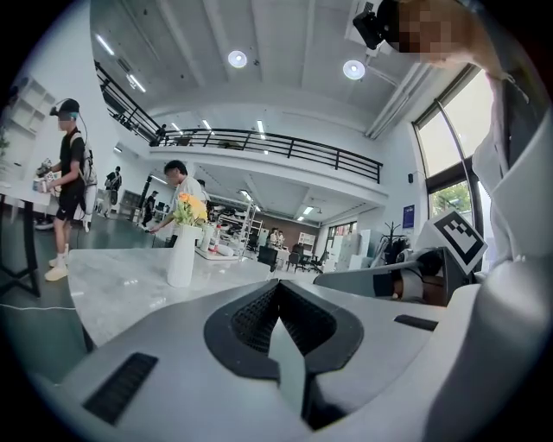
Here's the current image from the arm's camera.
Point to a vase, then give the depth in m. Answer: x=181, y=255, 0.41 meters
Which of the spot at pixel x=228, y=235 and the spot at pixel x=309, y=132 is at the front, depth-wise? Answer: spot at pixel x=228, y=235
